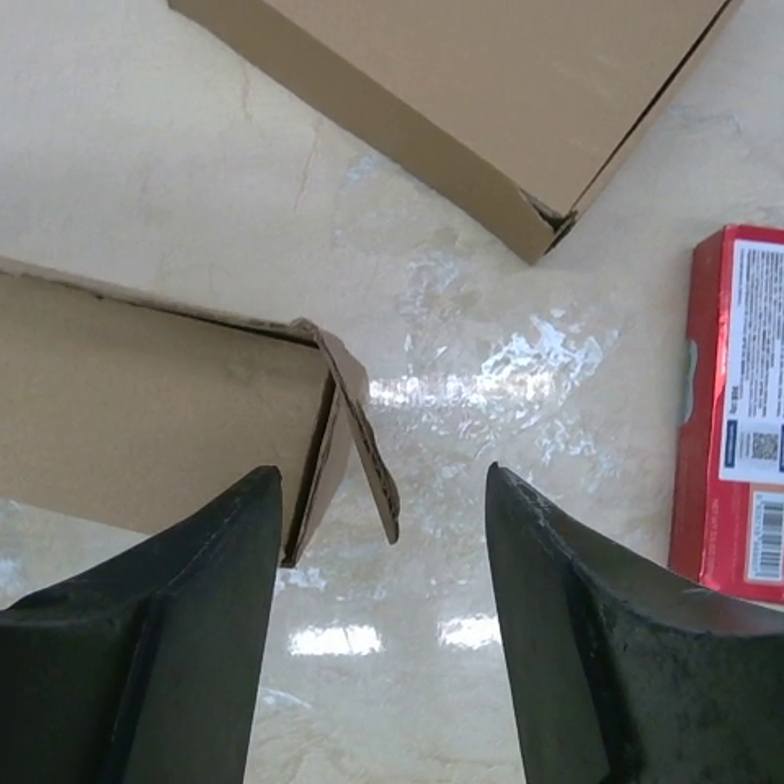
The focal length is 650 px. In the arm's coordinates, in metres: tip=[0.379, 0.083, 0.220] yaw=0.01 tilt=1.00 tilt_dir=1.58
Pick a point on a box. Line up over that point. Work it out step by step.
Box: pixel (735, 518)
Spot straight below the gripper: (382, 481)
Offset right in the image: about 0.174 m
Offset up in the image: about -0.019 m
Image right, in the arm's axes = (cos(yaw), sin(yaw)) = (cos(0.01), sin(0.01)) = (1.000, 0.010)
Image up, in the arm's axes = (-sin(yaw), cos(yaw)) = (-0.010, 1.000)
Move = offset right * image right + offset up * image up = 0.174 * (1.000, 0.010) + (-0.019) * (-0.010, 1.000) = (0.174, -0.017) m
Target = tip + move = (0.379, 0.083) + (0.174, -0.017) = (0.553, 0.066) m
Length of the move = sqrt(0.174^2 + (-0.017)^2) = 0.175 m
Lined up to begin with (within 0.02 m)? 0.175 >= 0.02, so no
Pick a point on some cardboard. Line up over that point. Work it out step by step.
Cardboard: pixel (513, 105)
Spot straight below the gripper: (382, 481)
Offset right in the image: about 0.062 m
Offset up in the image: about 0.176 m
Image right, in the arm's axes = (cos(yaw), sin(yaw)) = (cos(0.01), sin(0.01)) = (1.000, 0.010)
Image up, in the arm's axes = (-sin(yaw), cos(yaw)) = (-0.010, 1.000)
Move = offset right * image right + offset up * image up = 0.062 * (1.000, 0.010) + 0.176 * (-0.010, 1.000) = (0.060, 0.177) m
Target = tip + move = (0.379, 0.083) + (0.060, 0.177) = (0.439, 0.260) m
Length of the move = sqrt(0.060^2 + 0.177^2) = 0.187 m
Lined up to begin with (within 0.02 m)? 0.187 >= 0.02, so no
